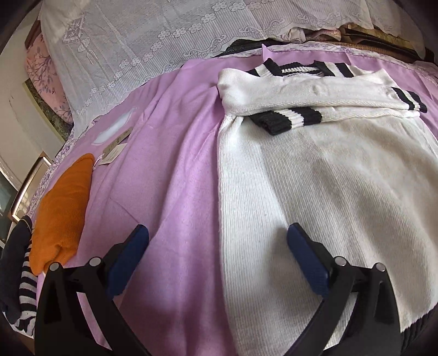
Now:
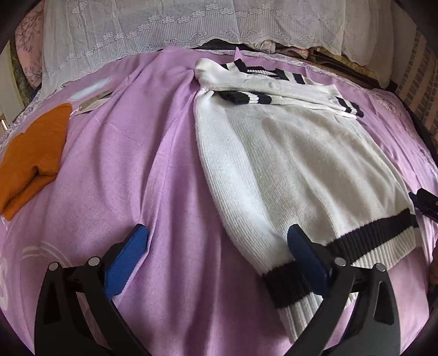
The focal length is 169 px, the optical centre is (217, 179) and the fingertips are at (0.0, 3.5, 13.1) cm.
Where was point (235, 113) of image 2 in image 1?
[273, 153]
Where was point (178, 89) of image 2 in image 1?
[192, 125]
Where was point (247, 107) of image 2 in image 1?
[290, 138]
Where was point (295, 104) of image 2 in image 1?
[353, 117]
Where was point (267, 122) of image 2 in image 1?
[320, 168]
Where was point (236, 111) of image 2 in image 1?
[275, 147]
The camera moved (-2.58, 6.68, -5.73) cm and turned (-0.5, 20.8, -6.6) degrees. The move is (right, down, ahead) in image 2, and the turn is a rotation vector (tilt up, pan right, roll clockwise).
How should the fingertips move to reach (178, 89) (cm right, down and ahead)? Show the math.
Same point in image 1: (192, 125)
Lens distortion: too large to triangulate
Depth ~ 23.1 cm
Right of the camera ~ -6.2 cm
Down from the camera ~ -13.9 cm
Offset = (right, down, depth) - fingertips = (-6.2, -13.9, 23.1) - (0.0, 3.5, 13.1) = (-6.2, -17.4, 10.0) cm
Is that point where the fingertips would close? no
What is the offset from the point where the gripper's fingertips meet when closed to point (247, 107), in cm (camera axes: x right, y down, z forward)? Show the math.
Same point in image 1: (290, 138)
Lens distortion: too large to triangulate
Depth ~ 22.8 cm
Right of the camera ~ 4.3 cm
Down from the camera ~ -10.4 cm
Offset = (right, down, depth) - fingertips = (4.3, -10.4, 22.8) - (0.0, 3.5, 13.1) = (4.3, -13.9, 9.7) cm
Is that point where the fingertips would close? no
